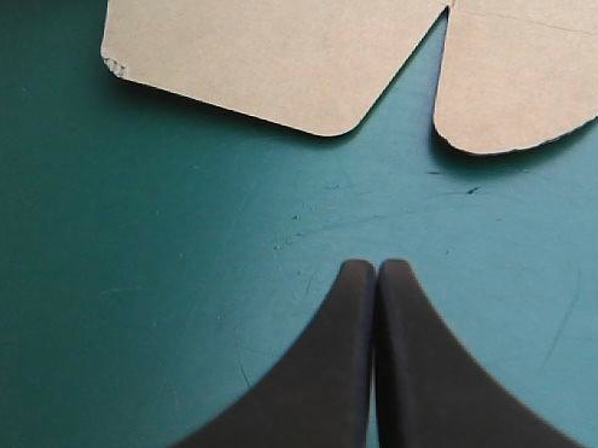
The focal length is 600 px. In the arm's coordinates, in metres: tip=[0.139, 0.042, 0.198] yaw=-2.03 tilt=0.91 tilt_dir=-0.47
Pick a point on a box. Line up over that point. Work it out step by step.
Box: pixel (347, 5)
Where the gripper would land: (360, 398)
Error right in the image ≈ -0.012 m
Error up in the image ≈ 0.193 m
Image right, in the arm's axes = (cos(yaw), sin(yaw)) = (cos(-2.03), sin(-2.03)) = (-0.443, -0.896)
Image up, in the arm's axes = (-sin(yaw), cos(yaw)) = (0.896, -0.443)
Move = error right · image right + error up · image up = -0.012 · (-0.443, -0.896) + 0.193 · (0.896, -0.443) = (0.178, -0.075) m
Goal = tip + move = (0.139, 0.042) + (0.178, -0.075) = (0.317, -0.033) m
Length of the move = √(0.178² + (-0.075)²) = 0.193 m
Lined up to begin with (within 0.02 m)? 0.193 ≥ 0.02, so no
